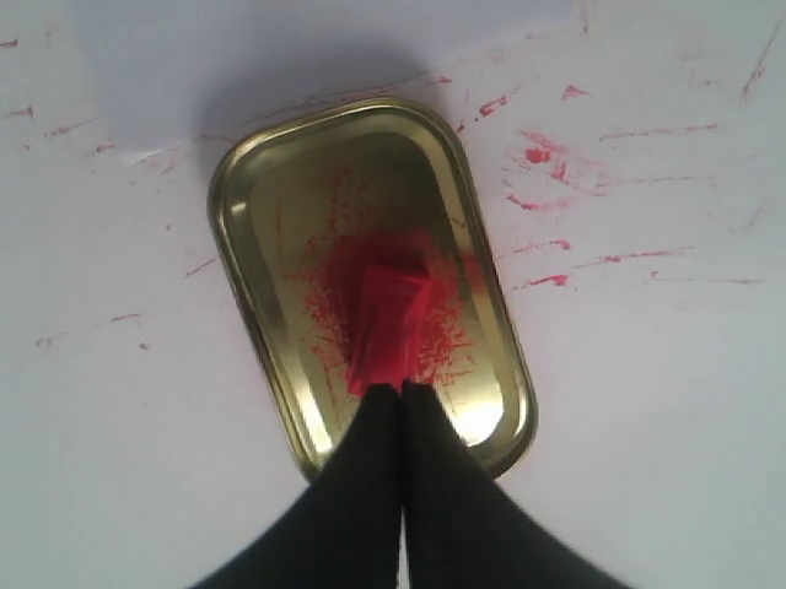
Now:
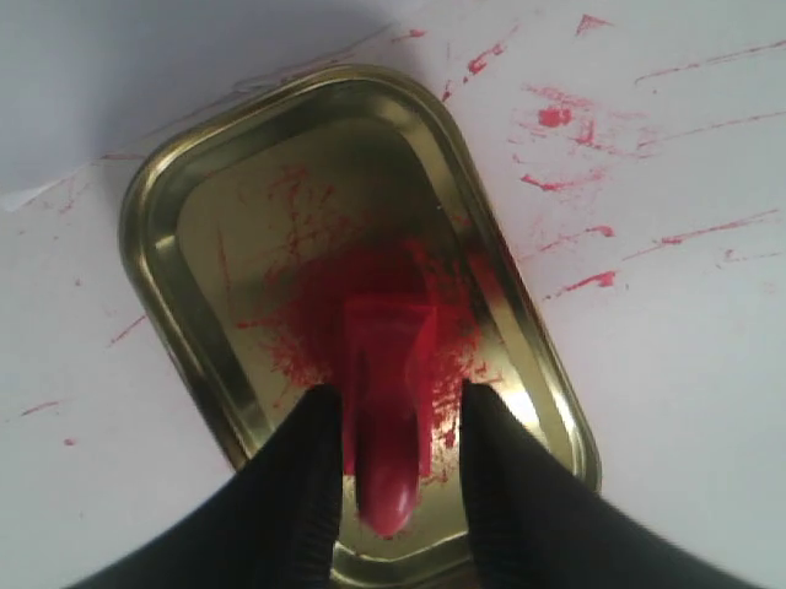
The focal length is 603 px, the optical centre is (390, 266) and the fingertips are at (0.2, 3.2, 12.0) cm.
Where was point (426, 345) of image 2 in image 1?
[420, 310]
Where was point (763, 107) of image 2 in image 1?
[692, 171]
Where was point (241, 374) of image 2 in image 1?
[280, 313]
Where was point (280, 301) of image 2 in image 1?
[316, 262]
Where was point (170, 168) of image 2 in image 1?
[250, 152]
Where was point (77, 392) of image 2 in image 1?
[155, 309]
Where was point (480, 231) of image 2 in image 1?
[472, 233]
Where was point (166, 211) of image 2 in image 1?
[243, 184]
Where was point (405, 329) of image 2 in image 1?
[406, 295]
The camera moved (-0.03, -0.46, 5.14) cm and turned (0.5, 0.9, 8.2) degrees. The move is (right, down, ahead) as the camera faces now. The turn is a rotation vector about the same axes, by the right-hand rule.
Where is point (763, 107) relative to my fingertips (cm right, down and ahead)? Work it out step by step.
In image 1: (692, 171)
Lens distortion: small
Without the rotation = (692, 171) rotated by (-0.5, -0.9, -8.2) degrees = (664, 136)
Disparity in x = 664 - 763 = -99 px
Pixels from centre = 664 - 390 = 274 px
Depth = (focal length * move right - pixels from centre * move ahead) / disparity = (603 * (-0.03) - 274 * 5.14) / (-99) = (-18.09 - 1408.36) / (-99) = -1426.45 / (-99) = 14.4 cm
Right of the camera = (x - centre x) * depth / focal length = (763 - 390) * 14.4 / 603 = 8.9 cm
Down from the camera = (y - centre y) * depth / focal length = (107 - 266) * 14.4 / 603 = -3.8 cm
Offset = (right, down, depth) - fingertips = (8.9, -3.8, 14.4) - (0.2, 3.2, 12.0) = (8.7, -7.0, 2.4) cm
Would the fingertips close on that exact spot? no
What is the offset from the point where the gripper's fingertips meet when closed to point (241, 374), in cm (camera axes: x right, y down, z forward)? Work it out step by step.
In image 1: (280, 313)
Lens distortion: small
Without the rotation = (280, 313) rotated by (-0.5, -0.9, -8.2) degrees = (278, 334)
Disparity in y = 334 - 374 = -40 px
Pixels from centre = 334 - 266 = 68 px
Depth = (focal length * move down - pixels from centre * move ahead) / disparity = (603 * (-0.46) - 68 * 5.14) / (-40) = (-277.38 - 349.52) / (-40) = -626.9 / (-40) = 15.7 cm
Right of the camera = (x - centre x) * depth / focal length = (241 - 390) * 15.7 / 603 = -3.9 cm
Down from the camera = (y - centre y) * depth / focal length = (374 - 266) * 15.7 / 603 = 2.8 cm
Offset = (right, down, depth) - fingertips = (-3.9, 2.8, 15.7) - (0.2, 3.2, 12.0) = (-4.1, -0.4, 3.7) cm
Would the fingertips close on that exact spot? no
